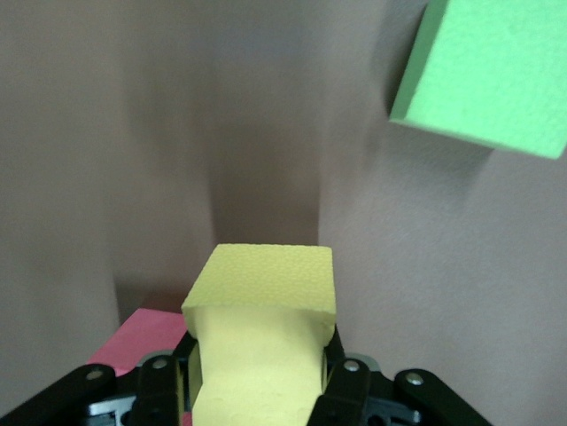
Tell which is farther away: the green block located at <487, 72> or the red block located at <143, 337>.
red block
What's the range from the camera to the yellow block located at <262, 341> in millimeters? Digits only.
133
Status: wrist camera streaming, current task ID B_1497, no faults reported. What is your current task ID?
My current task ID is B_1497.
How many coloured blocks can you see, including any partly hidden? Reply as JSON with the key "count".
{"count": 3}
delta depth pixel <19, 379> vs pixel <168, 359> in millimeters? Digits only.
187
How much larger is the depth of pixel <147, 254> than that of pixel <536, 142> in millimeters? Digits only.
113
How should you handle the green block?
Grip gently, avoid squashing it
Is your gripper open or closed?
Closed around a block
